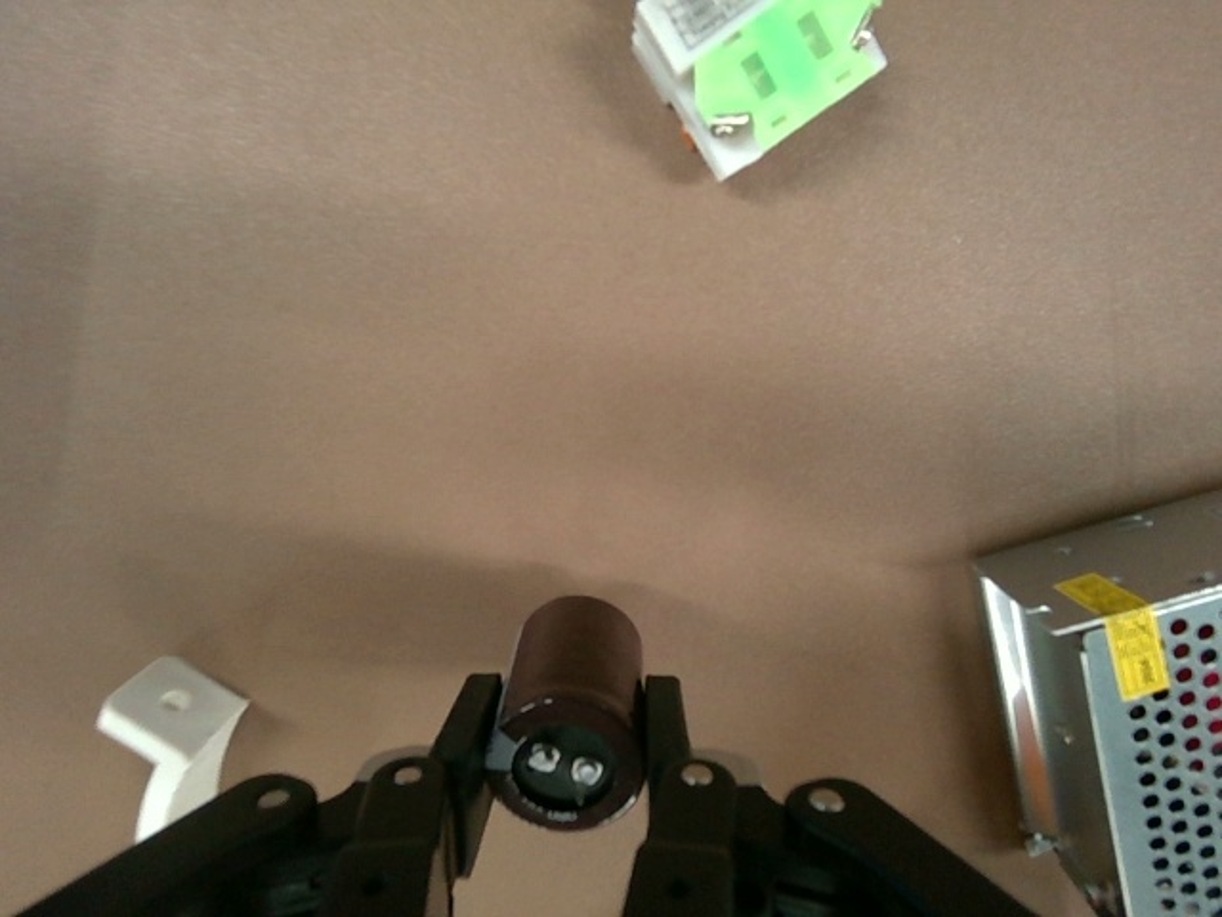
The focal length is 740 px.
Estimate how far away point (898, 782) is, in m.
0.208
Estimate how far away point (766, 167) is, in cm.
16.4
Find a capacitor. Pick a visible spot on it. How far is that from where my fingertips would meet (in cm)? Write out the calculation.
Where the fingertips would meet: at (570, 746), depth: about 16.4 cm
Capacitor: at (575, 705), depth: about 13.3 cm
Ahead = object depth - fingertip depth = 13.3 - 16.4 = -3.1 cm
Right of the fingertips: about 0.3 cm
Down from the fingertips: about -1.9 cm
Distance = sqrt(ahead^2 + right^2 + down^2) = sqrt((-3.1)^2 + 0.3^2 + (-1.9)^2) = 3.6 cm
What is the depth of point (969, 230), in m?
0.168
